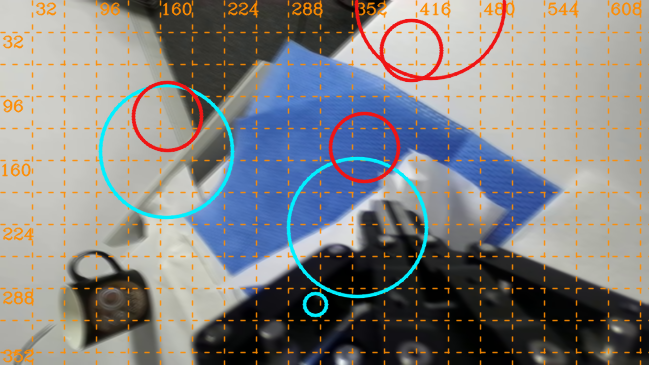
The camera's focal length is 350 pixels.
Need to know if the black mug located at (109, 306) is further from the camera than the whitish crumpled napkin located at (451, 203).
Yes.
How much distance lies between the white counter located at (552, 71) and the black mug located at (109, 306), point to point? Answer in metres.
~0.544 m
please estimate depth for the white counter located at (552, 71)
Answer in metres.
The white counter located at (552, 71) sits about 0.199 m away.
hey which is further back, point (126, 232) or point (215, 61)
point (215, 61)
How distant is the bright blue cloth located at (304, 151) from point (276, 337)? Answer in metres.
About 0.223 m apart.
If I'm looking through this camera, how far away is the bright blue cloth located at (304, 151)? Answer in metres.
Maybe 0.297 m.
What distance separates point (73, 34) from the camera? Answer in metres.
That's 1.696 m.
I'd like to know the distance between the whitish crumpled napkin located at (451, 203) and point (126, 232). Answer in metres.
Around 0.702 m, point to point.
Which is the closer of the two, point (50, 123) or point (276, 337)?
Point (276, 337) is nearer.
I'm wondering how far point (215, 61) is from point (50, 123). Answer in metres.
I get 0.775 m.
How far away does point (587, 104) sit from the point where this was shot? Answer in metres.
The camera is 0.190 m from point (587, 104).
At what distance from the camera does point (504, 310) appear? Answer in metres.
0.083 m, roughly.
